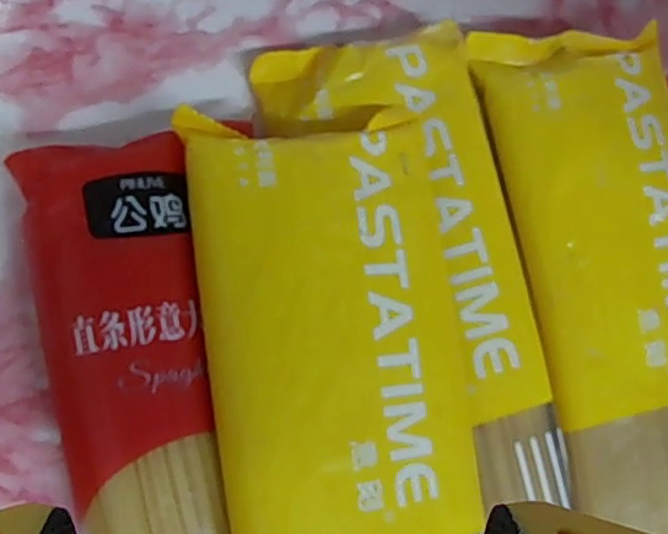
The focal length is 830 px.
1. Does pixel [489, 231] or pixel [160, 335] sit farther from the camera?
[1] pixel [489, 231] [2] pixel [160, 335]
[1]
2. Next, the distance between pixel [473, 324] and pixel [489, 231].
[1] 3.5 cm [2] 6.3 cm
[1]
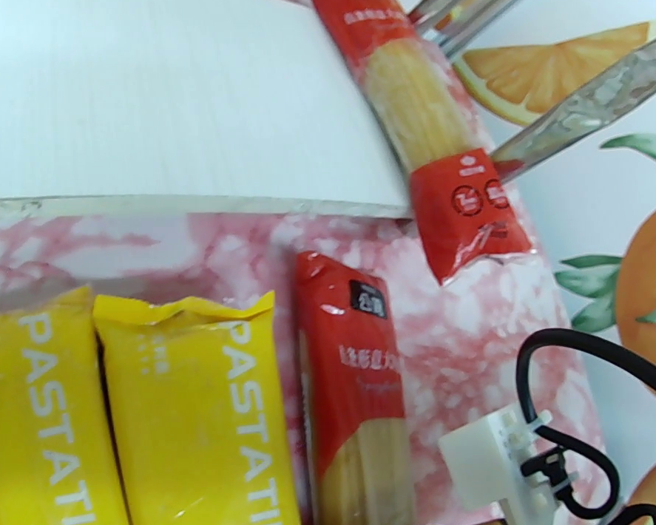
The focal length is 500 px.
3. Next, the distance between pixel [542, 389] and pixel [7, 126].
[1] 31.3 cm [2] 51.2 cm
[2]
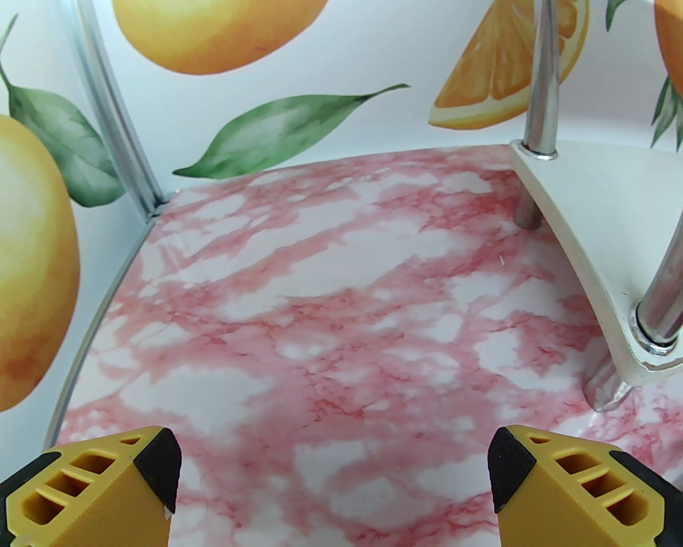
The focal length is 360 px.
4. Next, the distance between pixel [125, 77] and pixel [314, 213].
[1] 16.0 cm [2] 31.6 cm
[2]
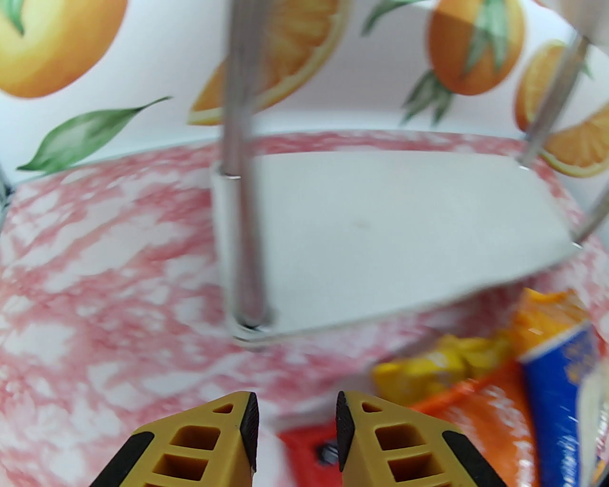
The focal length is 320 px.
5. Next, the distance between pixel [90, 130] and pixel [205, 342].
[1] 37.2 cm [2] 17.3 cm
[1]
